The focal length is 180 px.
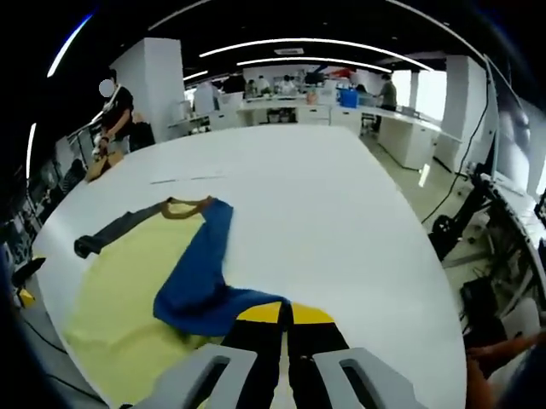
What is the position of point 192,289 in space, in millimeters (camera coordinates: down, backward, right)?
(91, -201, -116)

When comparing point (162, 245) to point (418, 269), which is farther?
point (162, 245)

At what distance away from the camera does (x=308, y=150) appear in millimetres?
576

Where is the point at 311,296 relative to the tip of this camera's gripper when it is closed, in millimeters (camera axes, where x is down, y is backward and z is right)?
(40, -79, 25)

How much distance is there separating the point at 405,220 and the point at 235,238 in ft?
1.060

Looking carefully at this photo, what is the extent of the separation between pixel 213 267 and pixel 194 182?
307 millimetres

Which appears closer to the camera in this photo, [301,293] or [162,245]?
[301,293]

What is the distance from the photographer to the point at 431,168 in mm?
2343

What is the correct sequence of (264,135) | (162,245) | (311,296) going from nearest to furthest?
(311,296) < (162,245) < (264,135)

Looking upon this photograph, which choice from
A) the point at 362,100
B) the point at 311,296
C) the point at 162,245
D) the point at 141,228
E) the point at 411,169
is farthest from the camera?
the point at 362,100

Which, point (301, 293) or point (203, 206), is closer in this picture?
point (301, 293)

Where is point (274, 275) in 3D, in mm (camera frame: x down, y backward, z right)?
(75, -232, -11)

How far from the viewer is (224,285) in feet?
0.707

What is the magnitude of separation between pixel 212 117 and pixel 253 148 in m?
1.927

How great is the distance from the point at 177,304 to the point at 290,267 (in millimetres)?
157

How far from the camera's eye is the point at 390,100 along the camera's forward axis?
302.1 cm

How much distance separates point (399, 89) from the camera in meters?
3.562

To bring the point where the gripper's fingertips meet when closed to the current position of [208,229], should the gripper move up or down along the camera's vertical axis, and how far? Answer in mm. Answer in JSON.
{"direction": "up", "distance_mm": 37}

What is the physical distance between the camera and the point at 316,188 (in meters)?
0.390

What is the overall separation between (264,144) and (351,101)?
200.3cm

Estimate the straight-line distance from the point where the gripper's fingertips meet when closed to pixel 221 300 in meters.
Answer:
0.101

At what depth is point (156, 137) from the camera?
1.994 m

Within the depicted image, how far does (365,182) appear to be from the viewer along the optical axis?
40.7cm

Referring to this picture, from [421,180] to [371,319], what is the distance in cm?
267.4

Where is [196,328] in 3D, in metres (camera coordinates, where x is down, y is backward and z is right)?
(0.118, -0.154, -0.093)

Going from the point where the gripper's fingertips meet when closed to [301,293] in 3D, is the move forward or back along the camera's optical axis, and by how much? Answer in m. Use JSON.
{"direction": "forward", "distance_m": 0.083}

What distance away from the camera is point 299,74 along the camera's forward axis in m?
4.768
